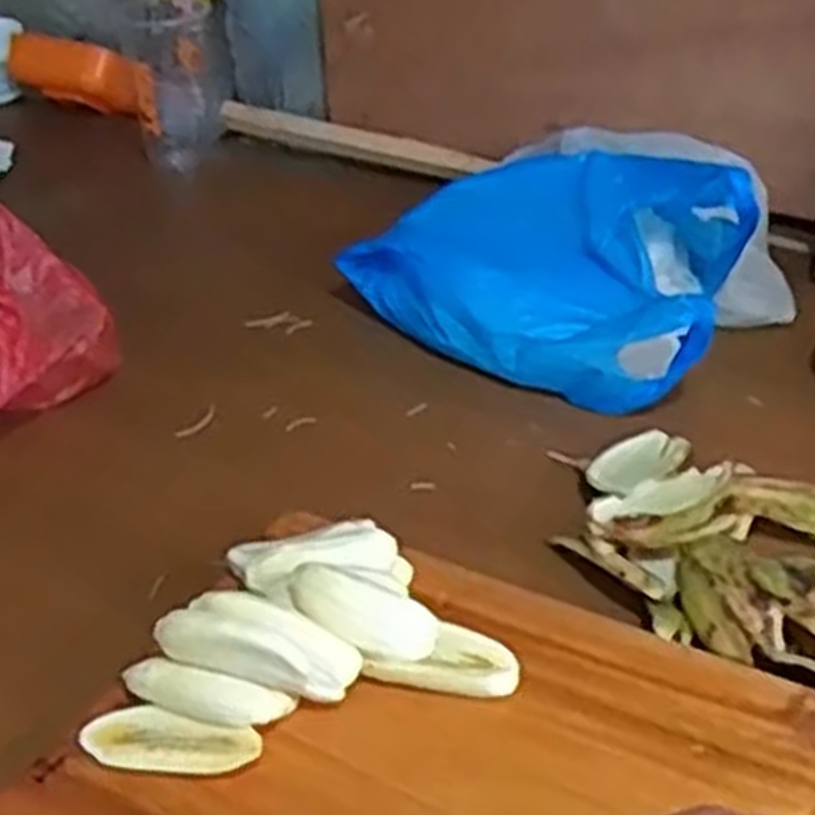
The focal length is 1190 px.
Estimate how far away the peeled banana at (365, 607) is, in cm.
57.8
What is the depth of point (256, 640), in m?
0.547
